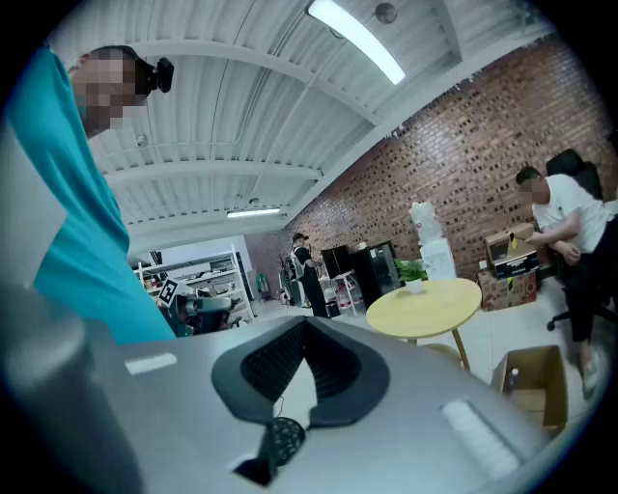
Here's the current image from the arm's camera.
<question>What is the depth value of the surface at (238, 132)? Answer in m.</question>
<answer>Approximately 2.192 m.</answer>
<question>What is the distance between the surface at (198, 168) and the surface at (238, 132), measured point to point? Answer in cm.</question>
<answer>Approximately 108.7 cm.</answer>
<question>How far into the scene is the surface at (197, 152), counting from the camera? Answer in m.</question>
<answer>Approximately 2.199 m.</answer>
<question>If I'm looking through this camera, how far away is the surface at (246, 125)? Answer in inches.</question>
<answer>Approximately 83.2 in.</answer>
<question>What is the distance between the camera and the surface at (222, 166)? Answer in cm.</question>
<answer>Approximately 261.3 cm.</answer>
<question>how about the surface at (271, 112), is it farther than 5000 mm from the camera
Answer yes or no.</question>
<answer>No.</answer>
